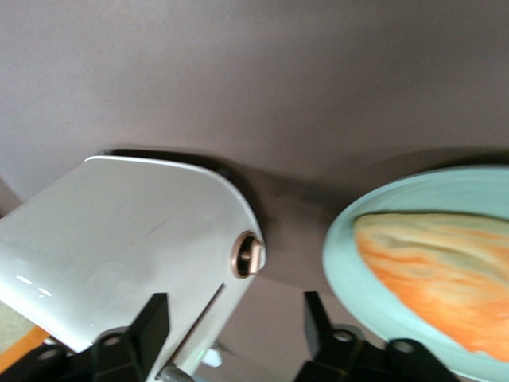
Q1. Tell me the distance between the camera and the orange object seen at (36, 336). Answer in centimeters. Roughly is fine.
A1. 20cm

